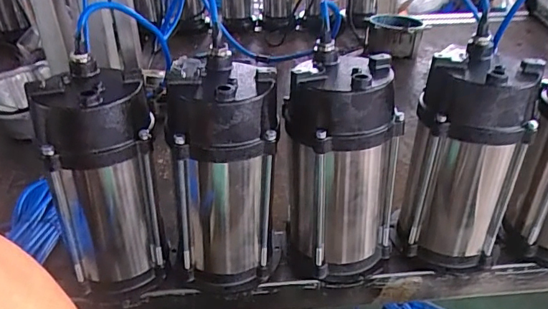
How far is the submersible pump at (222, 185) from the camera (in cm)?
54.8
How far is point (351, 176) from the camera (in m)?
0.504
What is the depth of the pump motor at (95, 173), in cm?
54.1
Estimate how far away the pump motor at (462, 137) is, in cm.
57.5
